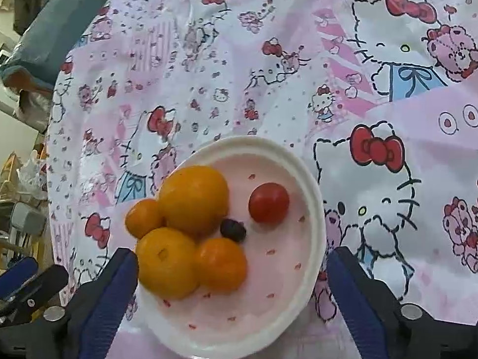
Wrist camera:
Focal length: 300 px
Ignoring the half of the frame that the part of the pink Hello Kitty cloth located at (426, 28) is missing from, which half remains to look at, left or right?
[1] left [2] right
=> [2]
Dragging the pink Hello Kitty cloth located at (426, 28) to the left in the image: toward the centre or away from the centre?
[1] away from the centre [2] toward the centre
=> [2]
